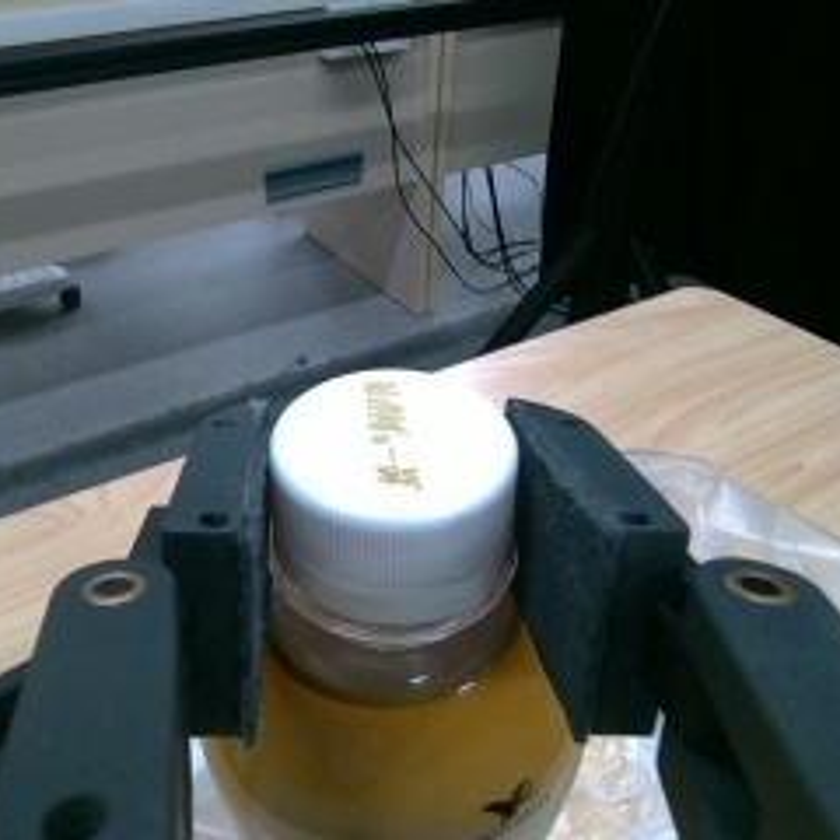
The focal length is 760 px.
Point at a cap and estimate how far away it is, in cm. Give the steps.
Pixel: (393, 446)
Endpoints: (274, 498), (512, 498)
Size in pixels = 512 − 274 = 238 px
True size ≈ 2.7 cm
Distance from the camera = focal length × true size / size in pixels = 760 × 2.7 / 238 = 8.6 cm
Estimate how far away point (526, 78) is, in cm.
156.4
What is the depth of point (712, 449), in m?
0.438
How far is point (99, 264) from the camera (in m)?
2.033
